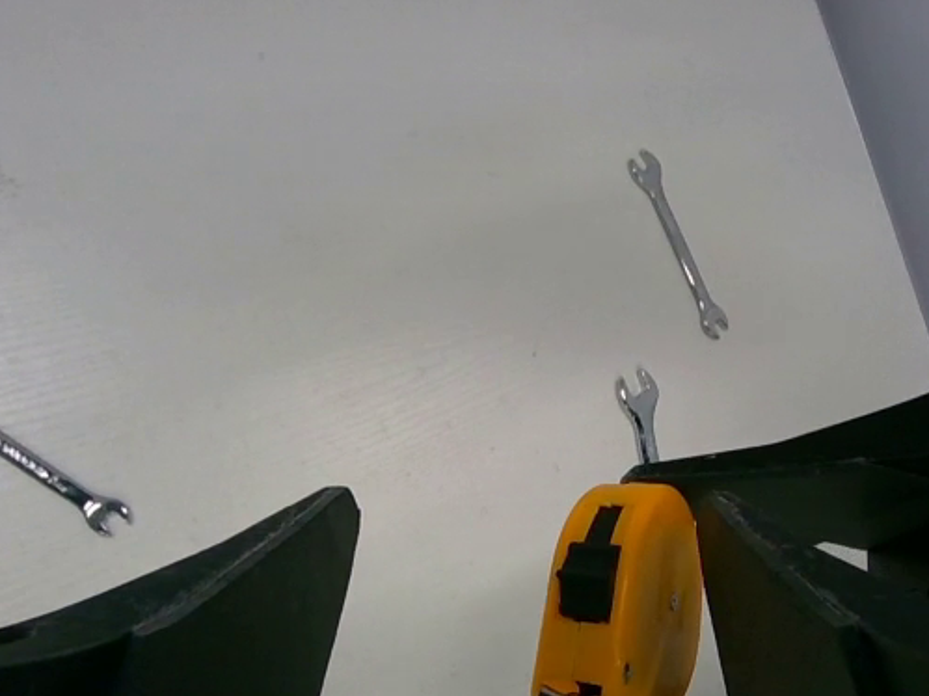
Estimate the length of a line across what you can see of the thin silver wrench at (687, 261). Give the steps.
True size ≈ 12.8 cm
Edge pixels: (640, 159), (719, 329)
Size in pixels = sqrt((719 - 640)^2 + (329 - 159)^2) = 187 px
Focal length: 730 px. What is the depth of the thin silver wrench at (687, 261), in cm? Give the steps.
Depth = focal length * true size / size in pixels = 730 * 12.8 / 187 = 50.0 cm
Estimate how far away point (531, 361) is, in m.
0.427
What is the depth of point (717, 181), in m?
0.525
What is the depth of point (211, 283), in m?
0.343
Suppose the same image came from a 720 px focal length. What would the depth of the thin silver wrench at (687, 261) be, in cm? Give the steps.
Depth = focal length * true size / size in pixels = 720 * 12.8 / 187 = 49.3 cm
